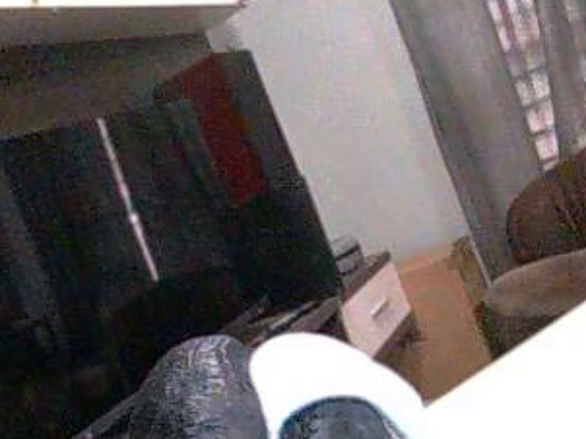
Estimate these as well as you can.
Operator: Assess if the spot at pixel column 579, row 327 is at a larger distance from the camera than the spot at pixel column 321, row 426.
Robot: yes
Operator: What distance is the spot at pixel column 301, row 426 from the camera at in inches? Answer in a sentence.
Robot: The camera is 3.1 in from the spot at pixel column 301, row 426.
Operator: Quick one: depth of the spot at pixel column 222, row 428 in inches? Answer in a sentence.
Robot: It's roughly 2.8 in from the lens.
